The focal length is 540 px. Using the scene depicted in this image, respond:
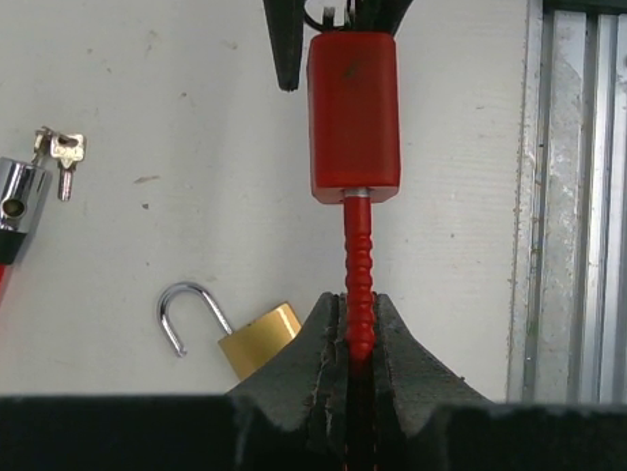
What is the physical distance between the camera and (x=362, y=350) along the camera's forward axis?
10.0 centimetres

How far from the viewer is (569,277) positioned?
1.094ft

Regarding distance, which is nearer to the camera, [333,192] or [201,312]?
[333,192]

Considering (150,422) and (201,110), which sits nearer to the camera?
(150,422)

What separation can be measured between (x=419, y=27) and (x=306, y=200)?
0.131 m

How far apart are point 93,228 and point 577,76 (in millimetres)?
323

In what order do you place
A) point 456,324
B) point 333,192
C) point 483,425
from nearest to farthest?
point 483,425
point 333,192
point 456,324

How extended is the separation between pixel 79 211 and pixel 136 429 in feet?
1.090

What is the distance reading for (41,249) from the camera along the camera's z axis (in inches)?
13.33

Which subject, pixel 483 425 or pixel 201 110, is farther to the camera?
pixel 201 110

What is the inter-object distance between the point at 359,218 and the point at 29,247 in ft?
0.963

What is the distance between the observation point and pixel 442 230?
1.091 ft

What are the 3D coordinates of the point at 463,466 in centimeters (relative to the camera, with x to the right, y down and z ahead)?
(0.9, 1.4, 3.1)

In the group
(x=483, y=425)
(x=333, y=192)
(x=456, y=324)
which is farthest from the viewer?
(x=456, y=324)

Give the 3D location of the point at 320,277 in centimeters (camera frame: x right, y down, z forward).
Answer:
(0.5, 2.6, 33.4)

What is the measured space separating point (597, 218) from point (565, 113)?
72 mm

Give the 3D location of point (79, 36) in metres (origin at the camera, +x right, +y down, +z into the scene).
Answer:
(-0.143, -0.122, 0.340)

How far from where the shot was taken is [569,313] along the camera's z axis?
333 mm

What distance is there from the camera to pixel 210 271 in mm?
336

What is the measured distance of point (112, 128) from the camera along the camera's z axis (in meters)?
0.339

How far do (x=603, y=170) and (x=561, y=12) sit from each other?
10.7 centimetres

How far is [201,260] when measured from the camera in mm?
336

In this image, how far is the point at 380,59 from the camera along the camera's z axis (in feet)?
0.342
